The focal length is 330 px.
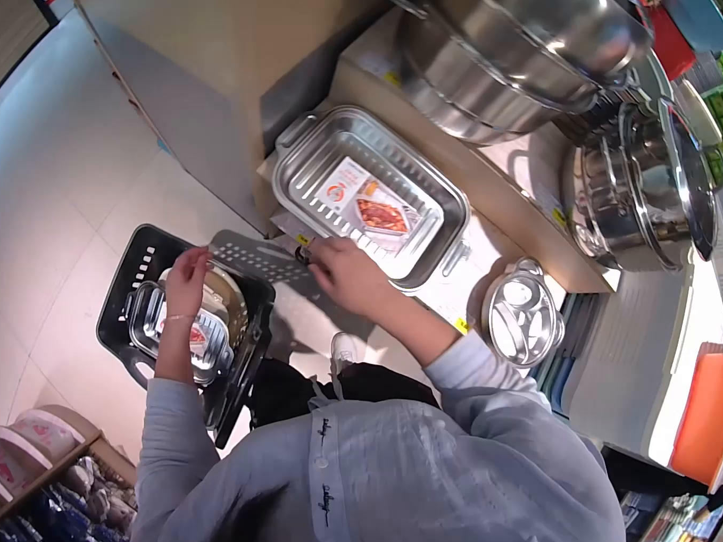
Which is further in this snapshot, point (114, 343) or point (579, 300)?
point (114, 343)

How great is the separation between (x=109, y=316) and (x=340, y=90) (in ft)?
2.956

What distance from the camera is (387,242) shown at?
58.8 cm

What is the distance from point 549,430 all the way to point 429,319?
189 mm

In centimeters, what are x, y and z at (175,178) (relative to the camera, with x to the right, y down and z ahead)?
(-74.5, -37.2, 113.4)

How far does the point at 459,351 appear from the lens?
363 mm

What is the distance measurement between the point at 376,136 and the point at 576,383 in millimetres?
658

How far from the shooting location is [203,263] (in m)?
0.470

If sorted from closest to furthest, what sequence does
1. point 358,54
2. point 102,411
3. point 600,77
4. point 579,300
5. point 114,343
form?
point 600,77 → point 358,54 → point 579,300 → point 114,343 → point 102,411

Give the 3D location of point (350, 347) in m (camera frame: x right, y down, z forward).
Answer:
(-0.045, 0.315, 1.337)

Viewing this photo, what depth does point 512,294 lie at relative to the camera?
2.007 feet

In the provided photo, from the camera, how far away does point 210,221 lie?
1246 millimetres

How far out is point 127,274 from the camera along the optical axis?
789mm

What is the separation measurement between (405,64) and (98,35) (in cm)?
64.0

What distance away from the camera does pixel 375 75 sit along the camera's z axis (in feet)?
1.463

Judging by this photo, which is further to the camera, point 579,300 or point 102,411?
point 102,411

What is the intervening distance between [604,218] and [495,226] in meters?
0.241

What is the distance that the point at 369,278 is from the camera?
0.400m

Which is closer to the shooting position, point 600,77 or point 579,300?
point 600,77

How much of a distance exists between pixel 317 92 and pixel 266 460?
570 millimetres

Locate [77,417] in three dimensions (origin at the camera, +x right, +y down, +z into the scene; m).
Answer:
(-1.390, 0.745, 1.041)

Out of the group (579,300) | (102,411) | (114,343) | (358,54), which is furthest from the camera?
(102,411)

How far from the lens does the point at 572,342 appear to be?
65.1 centimetres
